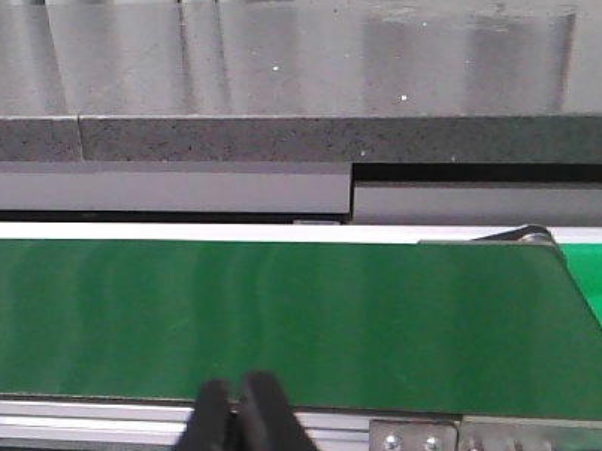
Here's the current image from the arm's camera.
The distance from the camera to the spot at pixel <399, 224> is 62.3 centimetres.
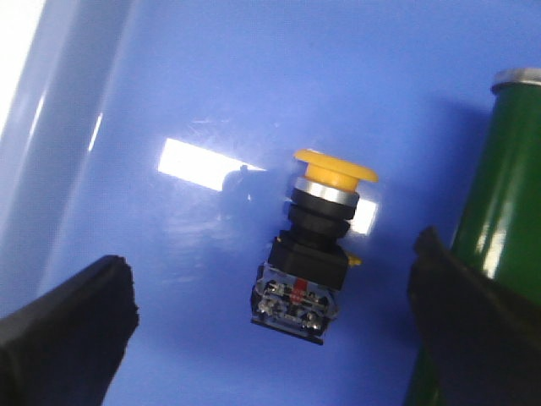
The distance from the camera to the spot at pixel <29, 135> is 16.1 centimetres.
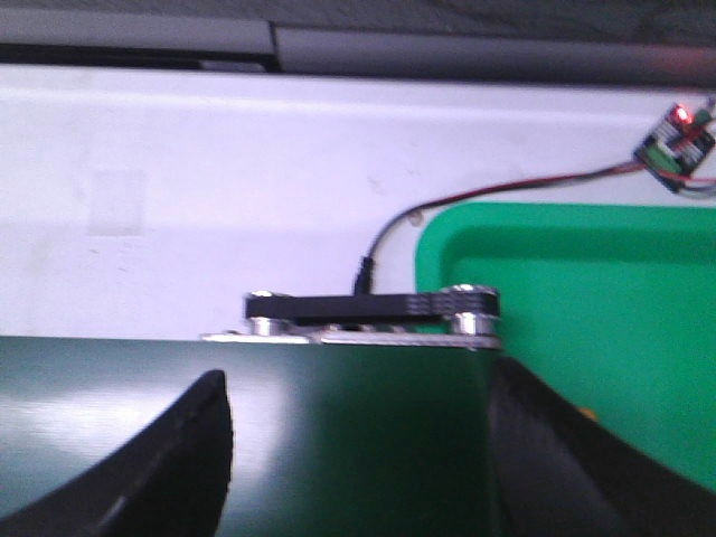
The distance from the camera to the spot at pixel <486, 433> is 22.3 centimetres.
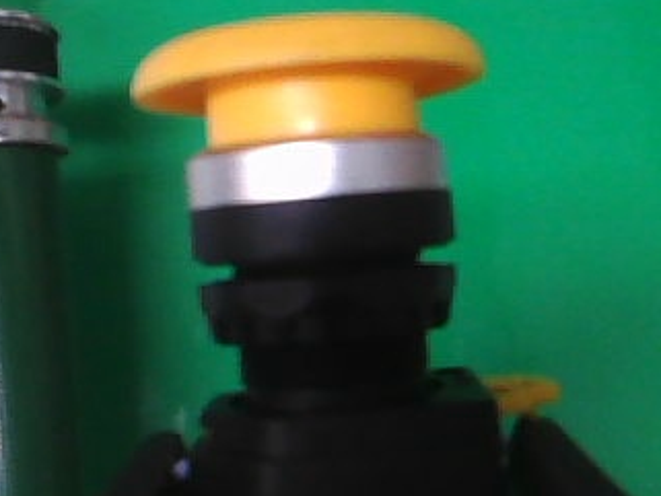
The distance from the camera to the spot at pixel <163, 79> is 10.1 centimetres.
